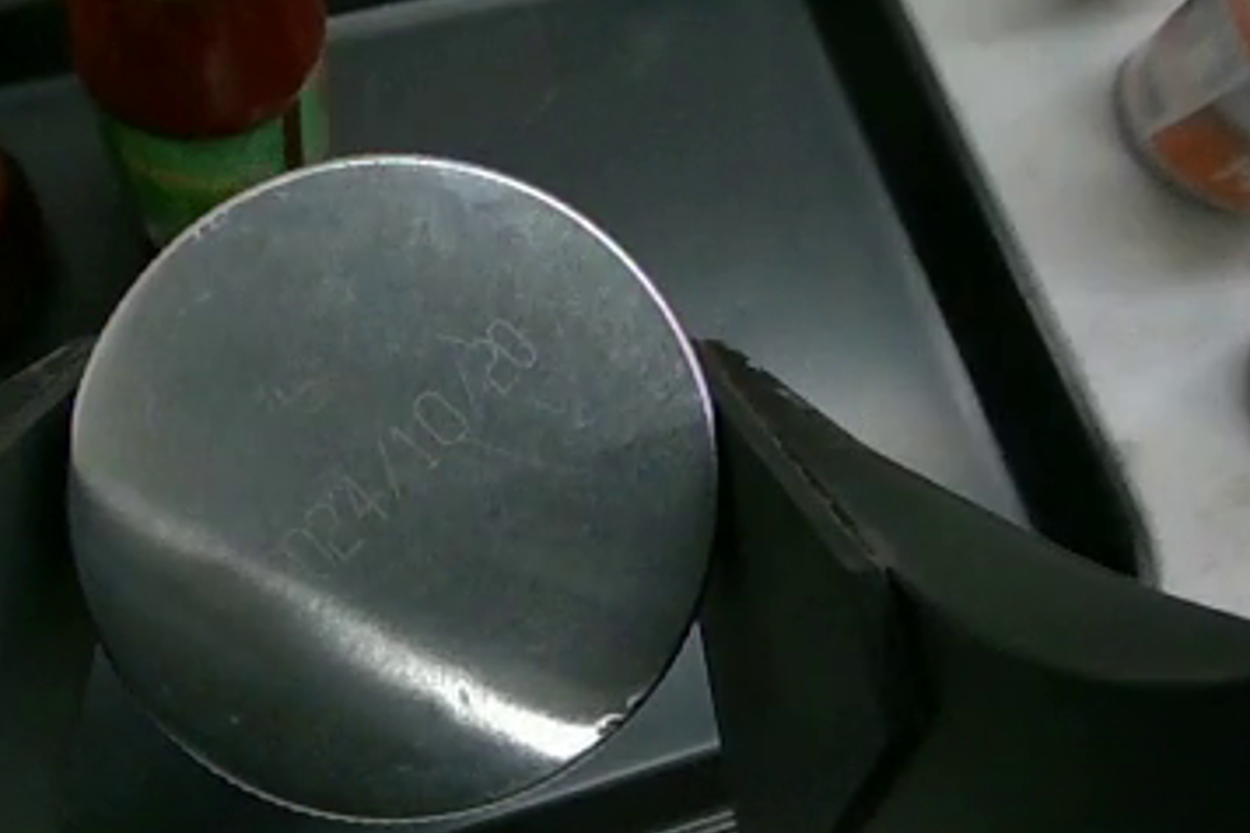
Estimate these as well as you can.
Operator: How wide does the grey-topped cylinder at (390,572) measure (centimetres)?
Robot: Measured across, the grey-topped cylinder at (390,572) comes to 5.5 cm.
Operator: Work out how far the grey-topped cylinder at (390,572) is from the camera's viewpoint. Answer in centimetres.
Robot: Measured from the camera, the grey-topped cylinder at (390,572) is 11.4 cm away.
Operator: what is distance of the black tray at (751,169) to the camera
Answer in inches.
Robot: In camera coordinates, the black tray at (751,169) has a depth of 14.7 in.
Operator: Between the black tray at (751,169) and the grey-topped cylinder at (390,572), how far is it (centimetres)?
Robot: The Euclidean distance from the grey-topped cylinder at (390,572) to the black tray at (751,169) measures 27.7 cm.
